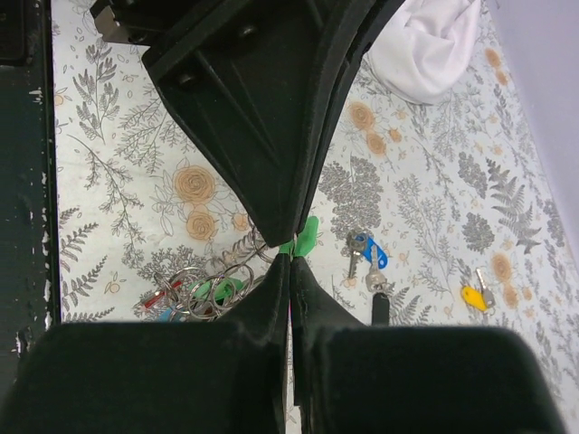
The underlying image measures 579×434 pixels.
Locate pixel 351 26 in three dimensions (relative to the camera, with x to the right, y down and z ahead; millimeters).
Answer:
(17, -56, 102)

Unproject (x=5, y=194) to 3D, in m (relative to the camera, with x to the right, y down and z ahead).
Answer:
(-0.224, -0.021, 0.273)

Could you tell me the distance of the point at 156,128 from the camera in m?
0.336

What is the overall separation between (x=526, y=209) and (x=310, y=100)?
22.24 inches

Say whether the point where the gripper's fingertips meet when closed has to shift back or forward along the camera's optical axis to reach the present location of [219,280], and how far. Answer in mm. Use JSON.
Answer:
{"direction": "forward", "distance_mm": 171}

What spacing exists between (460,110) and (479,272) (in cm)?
25.1

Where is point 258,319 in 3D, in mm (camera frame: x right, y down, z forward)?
(-8, 23, 82)

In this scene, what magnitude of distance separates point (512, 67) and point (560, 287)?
1.304ft

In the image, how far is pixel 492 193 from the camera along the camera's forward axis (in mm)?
520

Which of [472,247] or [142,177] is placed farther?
[472,247]

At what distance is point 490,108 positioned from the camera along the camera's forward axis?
578 millimetres

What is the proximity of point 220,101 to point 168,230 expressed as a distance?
214 millimetres

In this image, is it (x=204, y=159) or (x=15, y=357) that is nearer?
(x=15, y=357)

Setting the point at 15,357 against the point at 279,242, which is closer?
the point at 279,242

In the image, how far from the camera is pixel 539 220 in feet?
1.815

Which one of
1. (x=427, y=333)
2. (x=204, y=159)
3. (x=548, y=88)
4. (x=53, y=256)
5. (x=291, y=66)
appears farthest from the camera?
(x=548, y=88)

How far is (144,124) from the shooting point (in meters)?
0.333

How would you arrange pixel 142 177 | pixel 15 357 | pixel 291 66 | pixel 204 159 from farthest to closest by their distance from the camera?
pixel 204 159, pixel 142 177, pixel 15 357, pixel 291 66

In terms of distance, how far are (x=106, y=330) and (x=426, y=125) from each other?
0.530 meters

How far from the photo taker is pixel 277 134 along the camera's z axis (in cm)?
12.5

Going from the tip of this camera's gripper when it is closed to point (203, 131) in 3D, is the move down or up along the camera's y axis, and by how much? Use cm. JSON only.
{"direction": "up", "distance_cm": 5.2}

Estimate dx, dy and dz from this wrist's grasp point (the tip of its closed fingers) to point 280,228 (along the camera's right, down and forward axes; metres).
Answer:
(-0.004, -0.016, -0.008)

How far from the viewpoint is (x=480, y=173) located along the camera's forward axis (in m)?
0.522

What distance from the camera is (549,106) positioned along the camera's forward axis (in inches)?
23.66

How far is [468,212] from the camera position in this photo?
0.488m

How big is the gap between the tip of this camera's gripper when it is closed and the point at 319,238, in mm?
232

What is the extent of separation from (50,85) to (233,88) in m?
0.277
